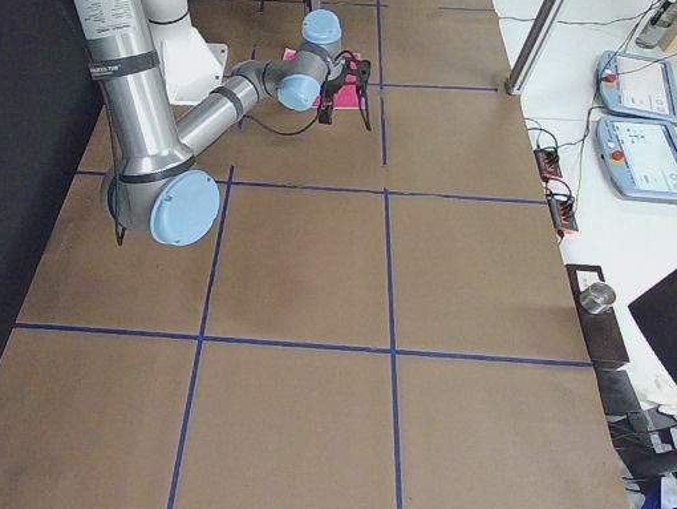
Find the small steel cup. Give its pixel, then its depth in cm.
(598, 297), 109.6 cm
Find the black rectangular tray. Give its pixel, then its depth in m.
(601, 332), 1.068 m
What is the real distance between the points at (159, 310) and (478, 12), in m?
1.409
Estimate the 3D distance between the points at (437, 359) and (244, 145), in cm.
71.9
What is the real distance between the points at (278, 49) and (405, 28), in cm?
43.5
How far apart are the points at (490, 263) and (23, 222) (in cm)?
112.3
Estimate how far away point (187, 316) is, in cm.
105.2
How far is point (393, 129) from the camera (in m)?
1.368
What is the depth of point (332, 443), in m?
0.911
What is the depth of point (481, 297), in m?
1.079
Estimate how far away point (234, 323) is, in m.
1.042
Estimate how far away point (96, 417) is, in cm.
93.5
